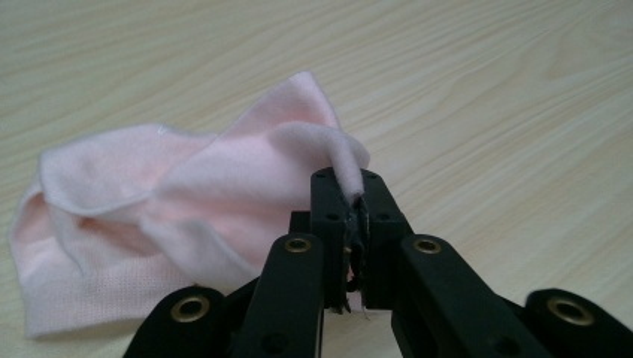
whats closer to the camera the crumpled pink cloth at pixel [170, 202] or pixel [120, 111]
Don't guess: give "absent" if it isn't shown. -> The crumpled pink cloth at pixel [170, 202].
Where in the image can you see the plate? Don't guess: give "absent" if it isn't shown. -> absent
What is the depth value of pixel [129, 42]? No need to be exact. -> About 0.21 meters.
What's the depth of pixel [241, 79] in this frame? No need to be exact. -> About 0.20 meters.
